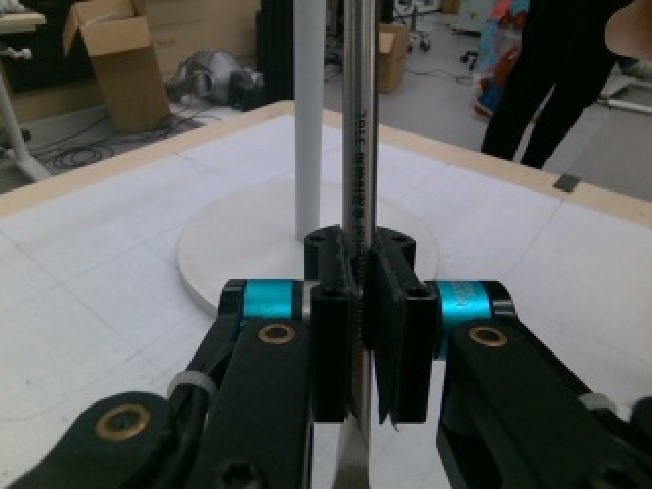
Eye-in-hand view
The point at [437, 58] and the point at [322, 208]: which is further from the camera?
A. the point at [322, 208]
B. the point at [437, 58]
Answer: B. the point at [437, 58]
Between the point at [394, 174] and the point at [430, 104], how much farther out is the latter?
A. 590 mm
B. 2342 mm
C. 296 mm
D. 1176 mm
Answer: B. 2342 mm
checking depth order, the point at [624, 251] or the point at [147, 117] nearer the camera?
A. the point at [624, 251]
B. the point at [147, 117]
Answer: A. the point at [624, 251]
Quick one: depth of the point at [335, 139]?
A. 350 mm
B. 130 mm
C. 573 mm
D. 213 mm
Answer: C. 573 mm
Give the 3D distance separating the point at [624, 251] and the point at [430, 104].
A. 2638 mm
B. 1353 mm
Answer: A. 2638 mm
